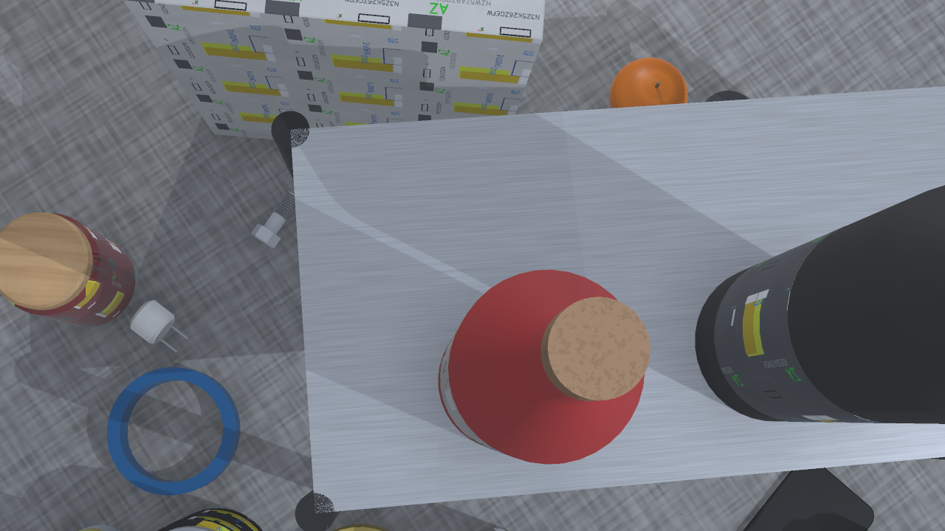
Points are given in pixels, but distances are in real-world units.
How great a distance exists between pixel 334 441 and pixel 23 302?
264 millimetres

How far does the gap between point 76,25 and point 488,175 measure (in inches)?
17.27

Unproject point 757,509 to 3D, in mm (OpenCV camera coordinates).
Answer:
(222, 191, 877)

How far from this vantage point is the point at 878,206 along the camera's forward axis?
2.127 feet

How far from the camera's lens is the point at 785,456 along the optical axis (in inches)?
24.64

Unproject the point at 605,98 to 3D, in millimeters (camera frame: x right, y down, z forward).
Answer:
(109, -136, 914)

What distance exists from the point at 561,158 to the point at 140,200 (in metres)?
0.393

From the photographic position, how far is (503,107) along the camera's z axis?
0.751 metres

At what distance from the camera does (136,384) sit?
0.838m

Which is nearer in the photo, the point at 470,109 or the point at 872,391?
the point at 872,391

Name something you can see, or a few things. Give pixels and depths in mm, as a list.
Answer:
- bottle (545, 368): 337 mm

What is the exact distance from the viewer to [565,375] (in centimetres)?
32.3

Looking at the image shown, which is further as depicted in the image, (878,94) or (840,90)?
(840,90)

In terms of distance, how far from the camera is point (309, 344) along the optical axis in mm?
619

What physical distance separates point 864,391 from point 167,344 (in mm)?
568

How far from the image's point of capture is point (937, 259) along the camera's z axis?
0.378 meters

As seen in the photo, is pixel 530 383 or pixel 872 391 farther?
pixel 872 391

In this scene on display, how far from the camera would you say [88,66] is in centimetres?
89.2
